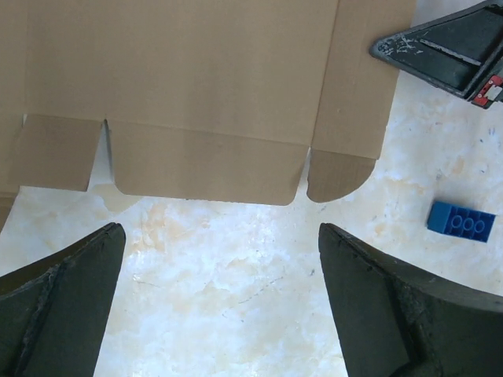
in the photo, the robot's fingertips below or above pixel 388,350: above
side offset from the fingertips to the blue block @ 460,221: right by 250 mm
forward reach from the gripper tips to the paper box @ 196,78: 168 mm
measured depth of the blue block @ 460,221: 349 mm
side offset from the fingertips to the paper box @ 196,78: left by 20 mm
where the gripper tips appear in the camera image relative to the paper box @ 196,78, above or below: below
